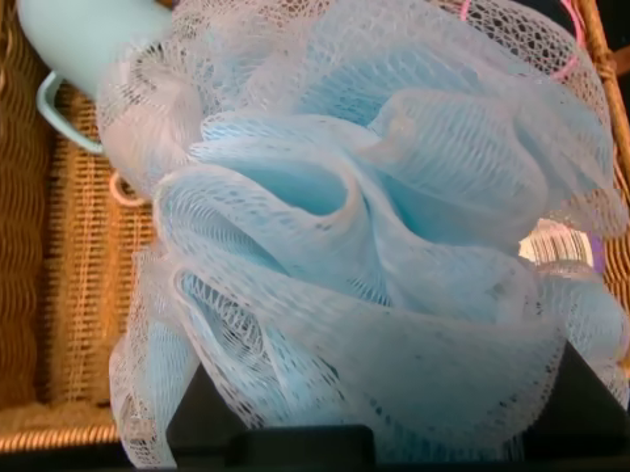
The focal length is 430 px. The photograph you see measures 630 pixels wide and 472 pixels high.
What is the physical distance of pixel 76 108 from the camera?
305mm

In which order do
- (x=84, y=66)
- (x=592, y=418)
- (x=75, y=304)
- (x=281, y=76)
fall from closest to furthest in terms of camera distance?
(x=592, y=418) < (x=281, y=76) < (x=84, y=66) < (x=75, y=304)

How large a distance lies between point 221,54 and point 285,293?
58mm

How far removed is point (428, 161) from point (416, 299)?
24mm

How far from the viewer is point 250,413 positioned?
0.072 m

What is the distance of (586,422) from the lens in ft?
0.212

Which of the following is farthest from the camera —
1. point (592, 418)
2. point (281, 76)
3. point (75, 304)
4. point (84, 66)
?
point (75, 304)

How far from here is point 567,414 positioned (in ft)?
0.217

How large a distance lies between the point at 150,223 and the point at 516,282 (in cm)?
26.2

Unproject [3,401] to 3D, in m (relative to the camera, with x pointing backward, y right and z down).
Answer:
(-0.232, -0.166, 0.089)

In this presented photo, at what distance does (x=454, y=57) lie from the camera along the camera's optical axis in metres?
0.080

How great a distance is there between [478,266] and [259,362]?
1.64 inches

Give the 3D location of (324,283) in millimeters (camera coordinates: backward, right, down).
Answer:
(-75, 2, 8)

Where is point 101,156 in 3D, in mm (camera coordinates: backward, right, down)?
(-297, -147, -55)

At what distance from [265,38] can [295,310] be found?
2.39 inches

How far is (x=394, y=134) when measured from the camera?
7.4 centimetres

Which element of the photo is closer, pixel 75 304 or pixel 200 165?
pixel 200 165

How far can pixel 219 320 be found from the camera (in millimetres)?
75

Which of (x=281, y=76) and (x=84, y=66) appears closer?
(x=281, y=76)

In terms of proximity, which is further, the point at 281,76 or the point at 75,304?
the point at 75,304

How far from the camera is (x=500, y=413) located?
0.068 meters

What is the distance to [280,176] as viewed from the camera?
7.8 centimetres
